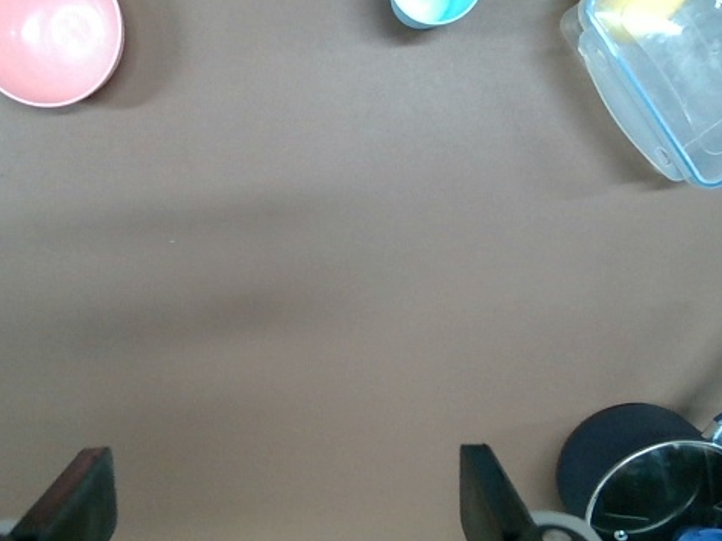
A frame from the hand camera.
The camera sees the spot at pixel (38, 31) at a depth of 51.0 cm.
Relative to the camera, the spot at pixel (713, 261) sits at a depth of 60.1 cm.
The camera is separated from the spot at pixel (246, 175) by 56.2 cm.
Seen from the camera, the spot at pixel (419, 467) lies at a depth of 64.0 cm.
